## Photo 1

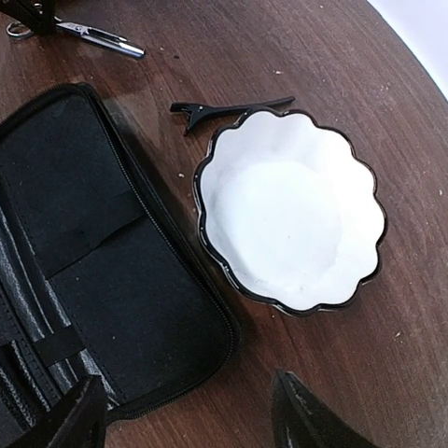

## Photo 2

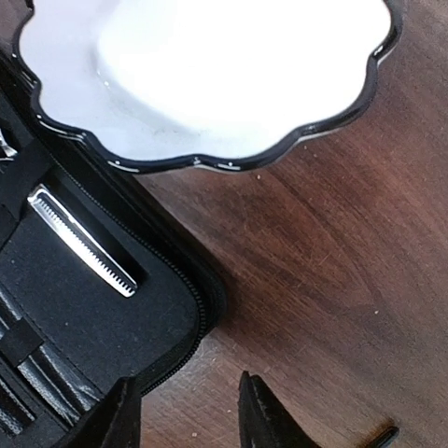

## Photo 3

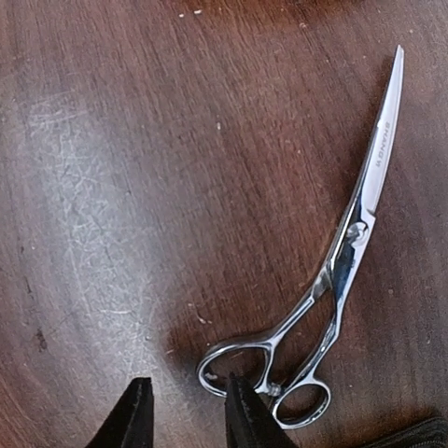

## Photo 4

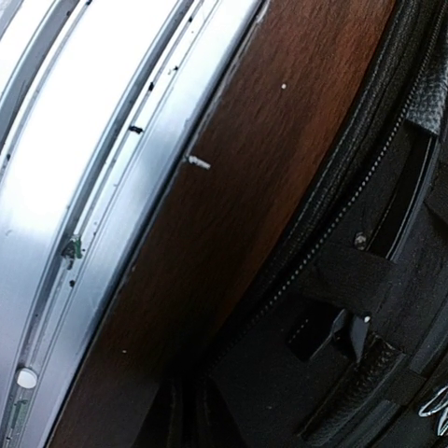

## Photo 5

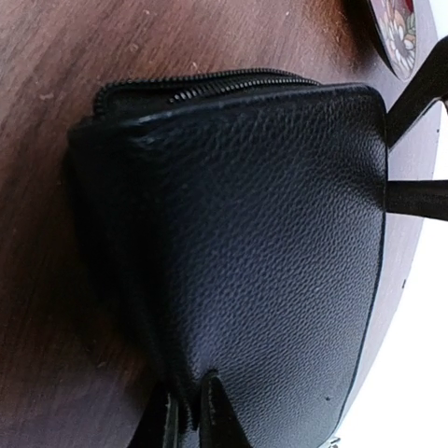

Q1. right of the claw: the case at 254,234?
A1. Yes.

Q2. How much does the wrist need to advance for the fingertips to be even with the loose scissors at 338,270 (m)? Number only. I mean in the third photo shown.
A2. 0.022

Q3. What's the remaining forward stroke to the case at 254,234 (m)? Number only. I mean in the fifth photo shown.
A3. 0.010

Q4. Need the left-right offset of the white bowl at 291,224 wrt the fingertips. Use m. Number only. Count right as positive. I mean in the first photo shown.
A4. +0.076

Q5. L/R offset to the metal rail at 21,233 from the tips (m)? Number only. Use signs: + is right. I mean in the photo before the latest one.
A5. -0.046

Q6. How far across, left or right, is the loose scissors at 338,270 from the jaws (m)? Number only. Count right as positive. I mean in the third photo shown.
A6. +0.052

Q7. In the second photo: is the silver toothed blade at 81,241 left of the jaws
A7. Yes.

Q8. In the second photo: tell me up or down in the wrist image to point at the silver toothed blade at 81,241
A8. up

